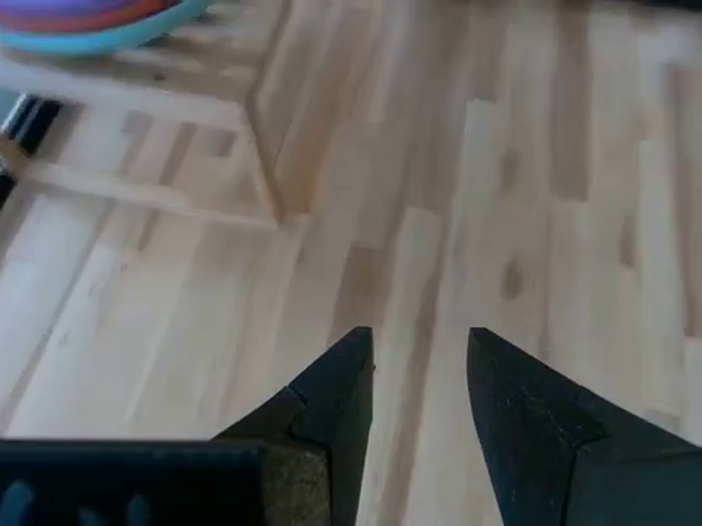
| the surface at [244, 360] vs the surface at [288, 130] farther | The surface at [288, 130] |
| depth of the surface at [641, 98] | 50.8 centimeters |
| measured depth of the surface at [325, 142] | 48.3 centimeters |
| depth at the surface at [607, 48] | 53.7 centimeters |
| viewer distance to the surface at [43, 377] | 39.3 centimeters |
